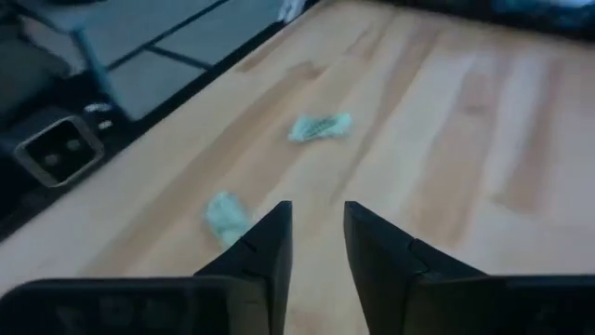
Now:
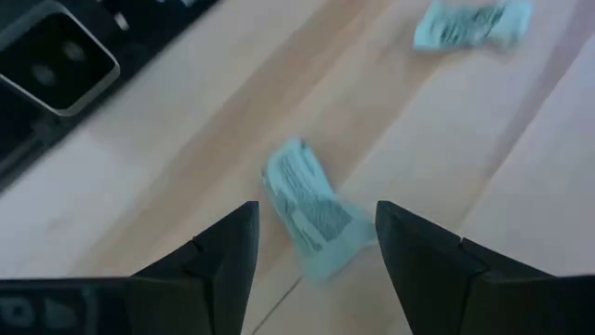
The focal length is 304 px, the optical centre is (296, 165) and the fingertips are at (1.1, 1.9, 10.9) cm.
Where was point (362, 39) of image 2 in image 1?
[262, 136]
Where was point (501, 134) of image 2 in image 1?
[338, 182]
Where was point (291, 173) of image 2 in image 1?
[222, 211]
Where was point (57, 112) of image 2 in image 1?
[55, 184]
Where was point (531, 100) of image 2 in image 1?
[352, 164]
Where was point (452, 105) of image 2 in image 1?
[312, 170]
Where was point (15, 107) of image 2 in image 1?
[12, 183]
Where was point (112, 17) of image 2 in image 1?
[98, 124]
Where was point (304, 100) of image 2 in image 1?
[229, 170]
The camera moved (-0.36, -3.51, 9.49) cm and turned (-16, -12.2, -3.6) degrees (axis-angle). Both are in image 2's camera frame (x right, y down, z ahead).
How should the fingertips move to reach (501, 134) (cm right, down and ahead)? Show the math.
In image 1: (338, 182)
Lens distortion: small
Without the rotation = (338, 182) rotated by (16, 12.2, 3.6) degrees = (411, 99)
Parallax in x = 411 - 501 = -90 px
Pixels from centre = 411 - 296 = 115 px
Depth = (focal length * move right - pixels from centre * move ahead) / parallax = (304 * (-0.36) - 115 * 9.49) / (-90) = (-109.44 - 1091.35) / (-90) = -1200.79 / (-90) = 13.3 cm
Right of the camera = (x - centre x) * depth / focal length = (501 - 296) * 13.3 / 304 = 9.0 cm
Down from the camera = (y - centre y) * depth / focal length = (134 - 165) * 13.3 / 304 = -1.4 cm
Offset = (right, down, depth) - fingertips = (9.0, -1.4, 13.3) - (1.1, 1.9, 10.9) = (7.9, -3.3, 2.4) cm
Between the fingers? no
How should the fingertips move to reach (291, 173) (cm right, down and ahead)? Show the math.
In image 1: (222, 211)
Lens distortion: small
Without the rotation = (222, 211) rotated by (16, 12.2, 3.6) degrees = (289, 123)
Parallax in y = 123 - 173 = -50 px
Pixels from centre = 123 - 165 = -42 px
Depth = (focal length * move down - pixels from centre * move ahead) / parallax = (304 * (-3.51) - (-42) * 9.49) / (-50) = (-1067.04 - (-398.58)) / (-50) = -668.46 / (-50) = 13.4 cm
Right of the camera = (x - centre x) * depth / focal length = (291 - 296) * 13.4 / 304 = -0.2 cm
Down from the camera = (y - centre y) * depth / focal length = (173 - 165) * 13.4 / 304 = 0.4 cm
Offset = (right, down, depth) - fingertips = (-0.2, 0.4, 13.4) - (1.1, 1.9, 10.9) = (-1.3, -1.5, 2.5) cm
Between the fingers? no
